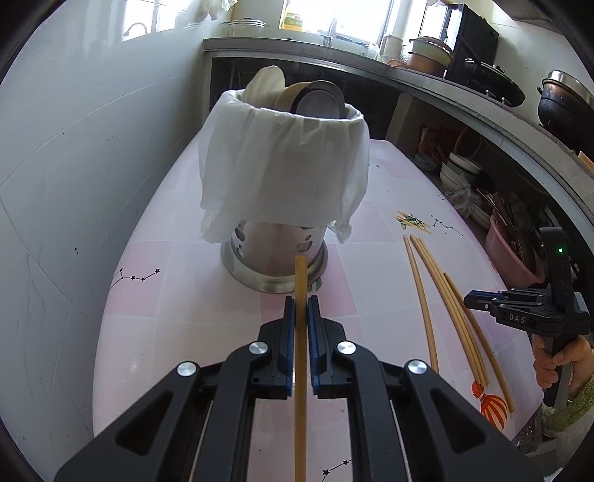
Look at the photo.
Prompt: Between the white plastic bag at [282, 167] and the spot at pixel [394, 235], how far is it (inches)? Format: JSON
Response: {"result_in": 9.8}

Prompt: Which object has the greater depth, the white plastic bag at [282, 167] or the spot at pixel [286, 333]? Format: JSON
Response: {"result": "white plastic bag at [282, 167]"}

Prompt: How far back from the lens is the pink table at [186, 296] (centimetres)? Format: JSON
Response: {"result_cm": 19.9}

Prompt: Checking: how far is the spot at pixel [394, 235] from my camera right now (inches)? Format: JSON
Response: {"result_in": 12.5}

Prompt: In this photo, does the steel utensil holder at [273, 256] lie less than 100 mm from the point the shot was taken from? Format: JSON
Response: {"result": false}

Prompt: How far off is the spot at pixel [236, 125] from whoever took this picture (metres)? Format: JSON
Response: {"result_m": 0.115}

